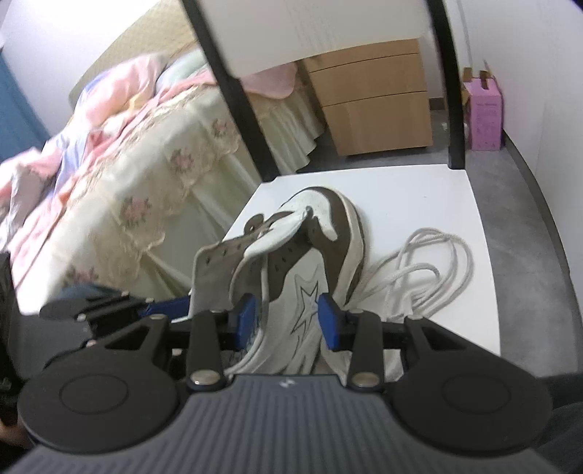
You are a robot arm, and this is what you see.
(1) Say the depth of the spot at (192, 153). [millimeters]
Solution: 545
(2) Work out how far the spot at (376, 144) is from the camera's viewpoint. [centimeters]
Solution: 100.0
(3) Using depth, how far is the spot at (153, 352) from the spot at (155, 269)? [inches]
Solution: 16.6
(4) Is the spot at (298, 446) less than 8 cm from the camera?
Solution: yes
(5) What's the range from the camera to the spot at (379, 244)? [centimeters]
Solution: 29.2
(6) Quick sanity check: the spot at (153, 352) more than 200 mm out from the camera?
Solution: no
